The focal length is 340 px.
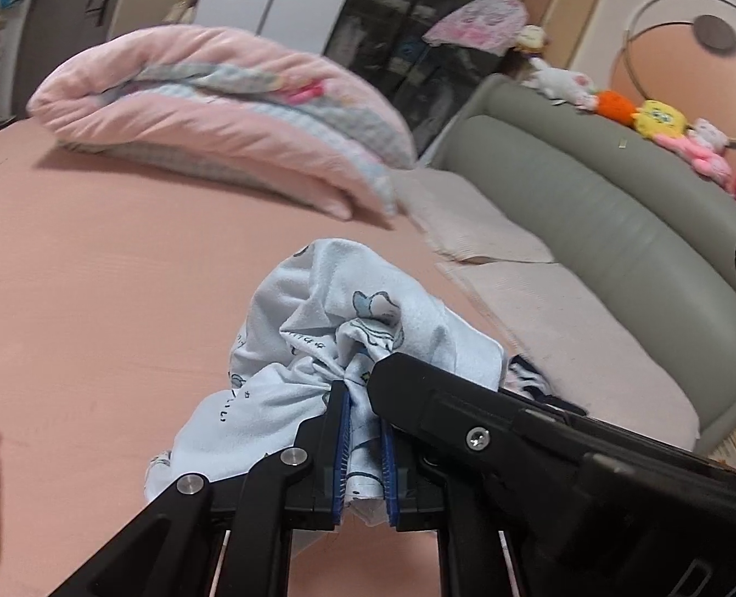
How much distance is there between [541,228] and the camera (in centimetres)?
96.2

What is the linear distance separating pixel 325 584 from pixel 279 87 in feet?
2.560

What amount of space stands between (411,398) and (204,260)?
452 mm

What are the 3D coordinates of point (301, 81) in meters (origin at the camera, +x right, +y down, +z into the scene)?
(-0.135, -0.449, 0.589)

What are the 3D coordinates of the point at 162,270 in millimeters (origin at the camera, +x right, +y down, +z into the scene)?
(-280, -39, 402)

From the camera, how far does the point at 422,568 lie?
0.767 feet

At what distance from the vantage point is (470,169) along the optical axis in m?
1.235

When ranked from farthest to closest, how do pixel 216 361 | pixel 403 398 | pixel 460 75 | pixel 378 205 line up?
pixel 460 75 > pixel 378 205 > pixel 216 361 > pixel 403 398

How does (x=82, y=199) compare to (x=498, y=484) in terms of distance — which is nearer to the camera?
(x=498, y=484)

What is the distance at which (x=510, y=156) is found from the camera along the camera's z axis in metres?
1.082

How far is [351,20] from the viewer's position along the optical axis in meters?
1.325

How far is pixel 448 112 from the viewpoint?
1429 millimetres

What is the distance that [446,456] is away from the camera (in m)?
0.078

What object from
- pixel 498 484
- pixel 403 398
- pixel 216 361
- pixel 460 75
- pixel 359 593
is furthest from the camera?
pixel 460 75

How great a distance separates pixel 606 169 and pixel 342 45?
4.643ft

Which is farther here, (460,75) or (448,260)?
(460,75)

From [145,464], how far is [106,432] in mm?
50

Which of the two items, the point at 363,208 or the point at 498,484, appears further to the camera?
the point at 363,208

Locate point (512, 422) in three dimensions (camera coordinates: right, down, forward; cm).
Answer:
(3.1, 2.7, 6.5)

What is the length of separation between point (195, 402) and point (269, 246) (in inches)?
12.44

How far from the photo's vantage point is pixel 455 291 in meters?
0.675

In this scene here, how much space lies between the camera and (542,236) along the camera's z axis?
0.958 m

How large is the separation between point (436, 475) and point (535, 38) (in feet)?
5.122
